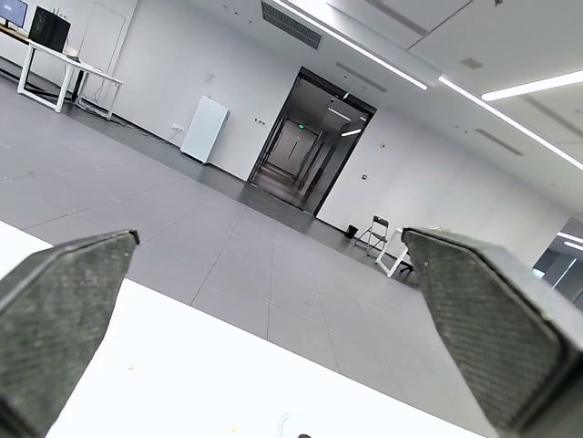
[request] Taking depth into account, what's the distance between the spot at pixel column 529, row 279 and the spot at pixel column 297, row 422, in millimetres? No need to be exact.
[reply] That's roughly 362 millimeters.
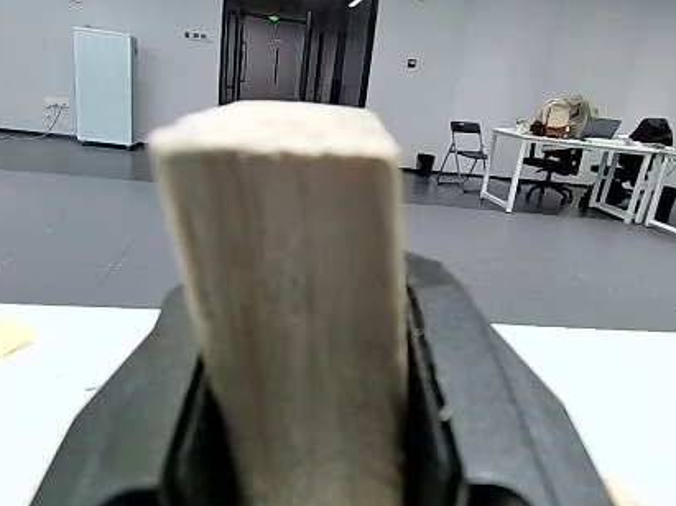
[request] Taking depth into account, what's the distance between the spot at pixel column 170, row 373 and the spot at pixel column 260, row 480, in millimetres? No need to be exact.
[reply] That's roughly 19 millimeters.
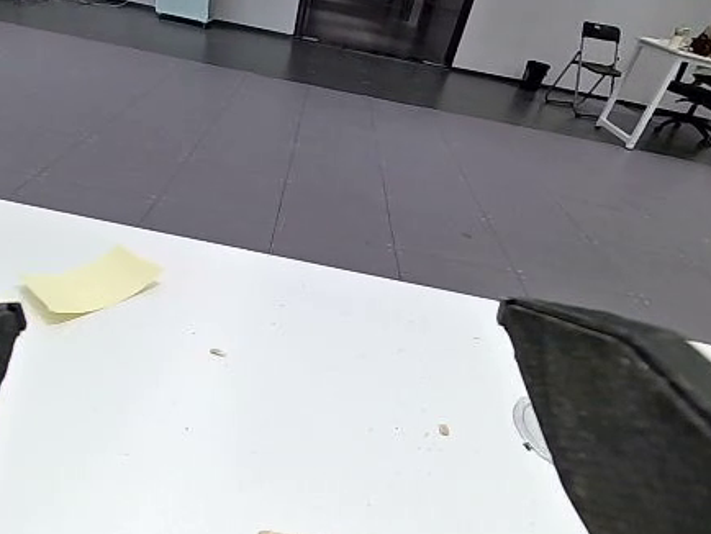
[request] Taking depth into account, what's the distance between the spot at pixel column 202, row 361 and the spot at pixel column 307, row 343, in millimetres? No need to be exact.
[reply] That's roughly 74 millimeters.
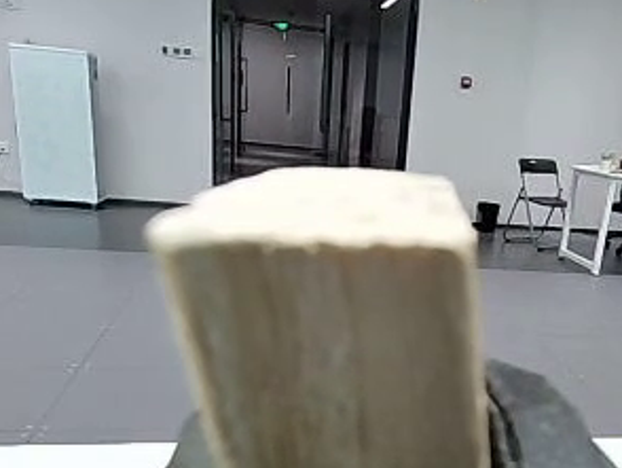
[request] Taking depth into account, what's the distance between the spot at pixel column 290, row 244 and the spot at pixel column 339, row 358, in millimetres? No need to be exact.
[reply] That's roughly 10 millimeters.
